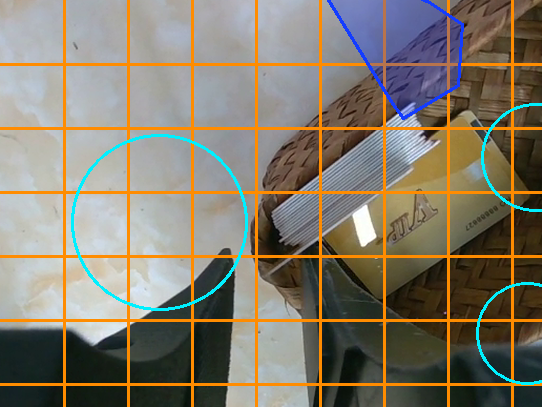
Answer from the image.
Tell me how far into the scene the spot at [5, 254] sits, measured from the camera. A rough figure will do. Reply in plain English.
Seen from the camera, the spot at [5, 254] lies at a depth of 10 inches.
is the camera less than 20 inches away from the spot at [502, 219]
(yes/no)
yes
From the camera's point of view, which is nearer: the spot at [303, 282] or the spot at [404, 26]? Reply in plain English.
The spot at [303, 282] and the spot at [404, 26] differ in depth, and the closer of them is the spot at [303, 282].
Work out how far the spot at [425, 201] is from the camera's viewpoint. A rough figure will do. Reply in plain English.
The camera is separated from the spot at [425, 201] by 8 inches.
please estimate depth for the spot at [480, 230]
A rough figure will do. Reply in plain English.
The spot at [480, 230] appears at a camera distance of 8 inches.
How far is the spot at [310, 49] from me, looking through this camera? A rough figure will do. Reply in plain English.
The distance between the lens and the spot at [310, 49] is 8 inches.
